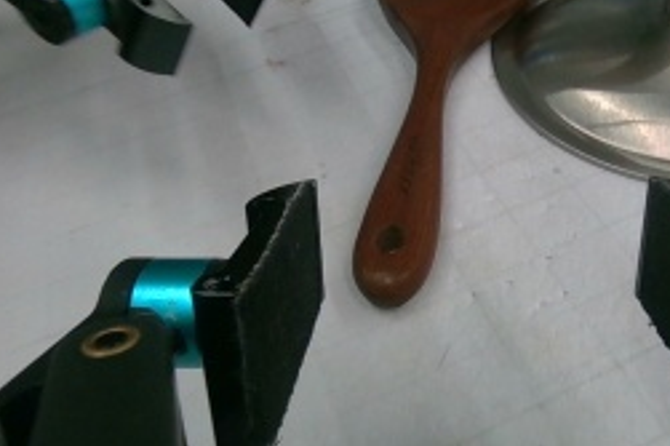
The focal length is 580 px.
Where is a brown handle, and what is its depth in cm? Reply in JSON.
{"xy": [396, 244], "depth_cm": 16.9}
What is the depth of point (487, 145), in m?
0.208
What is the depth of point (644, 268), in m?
0.108
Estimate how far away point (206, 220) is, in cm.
19.6
